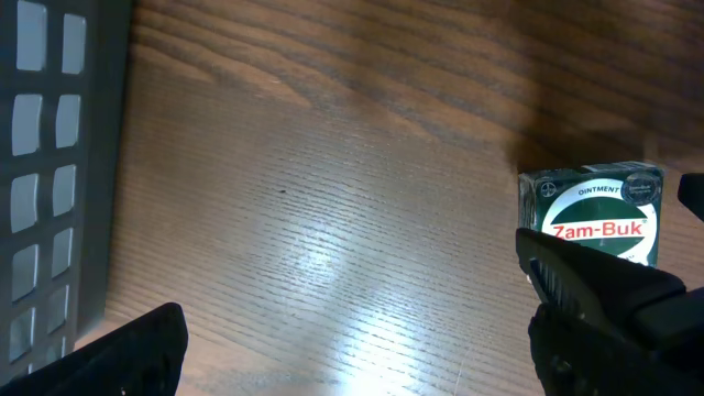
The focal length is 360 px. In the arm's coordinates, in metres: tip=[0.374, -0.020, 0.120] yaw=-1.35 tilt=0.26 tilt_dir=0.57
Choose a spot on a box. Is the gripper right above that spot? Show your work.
Box: pixel (600, 211)
Where the gripper would land: (371, 210)
Gap right in the image ≈ 0.119 m
Gap up in the image ≈ 0.010 m
Image right, in the arm's axes = (cos(yaw), sin(yaw)) = (cos(-1.35), sin(-1.35)) = (0.219, -0.976)
Image up, in the arm's axes = (-sin(yaw), cos(yaw)) = (0.976, 0.219)
Move = gap right × image right + gap up × image up = 0.119 × (0.219, -0.976) + 0.010 × (0.976, 0.219) = (0.036, -0.114) m
Target = tip + move = (0.374, -0.020) + (0.036, -0.114) = (0.410, -0.134) m
Length of the move = √(0.036² + (-0.114)²) = 0.120 m
Lined up (within 0.02 m)? 0.120 ≥ 0.02, so no
